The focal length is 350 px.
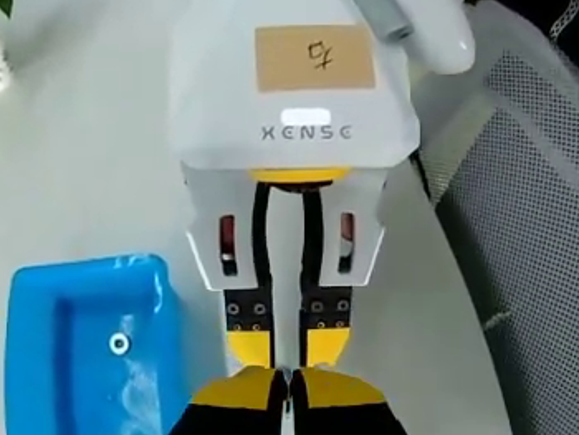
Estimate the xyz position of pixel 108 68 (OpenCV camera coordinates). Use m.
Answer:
(-0.237, -0.195, 0.385)

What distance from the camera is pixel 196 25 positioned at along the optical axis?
0.075 meters

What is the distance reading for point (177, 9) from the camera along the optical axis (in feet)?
1.536

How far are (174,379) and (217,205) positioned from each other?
0.120 m

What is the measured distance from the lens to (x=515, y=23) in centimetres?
20.4

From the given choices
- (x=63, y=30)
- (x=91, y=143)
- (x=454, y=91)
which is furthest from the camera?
(x=63, y=30)

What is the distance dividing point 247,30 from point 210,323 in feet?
0.667

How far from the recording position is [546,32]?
0.184m

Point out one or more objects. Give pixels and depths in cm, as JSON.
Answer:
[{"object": "container", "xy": [80, 359], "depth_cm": 20.6}]

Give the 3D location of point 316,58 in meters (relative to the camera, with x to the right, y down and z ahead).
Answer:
(0.006, -0.033, 0.067)

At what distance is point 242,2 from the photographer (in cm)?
6.9

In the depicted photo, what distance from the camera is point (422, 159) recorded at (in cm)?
33.5

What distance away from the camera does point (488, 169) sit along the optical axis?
0.893 feet

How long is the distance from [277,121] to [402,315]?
20.6cm

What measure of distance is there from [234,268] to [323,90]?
0.103 metres

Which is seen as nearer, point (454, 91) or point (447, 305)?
point (447, 305)

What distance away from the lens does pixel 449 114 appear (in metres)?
0.297

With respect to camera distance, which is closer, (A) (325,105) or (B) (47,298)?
(A) (325,105)
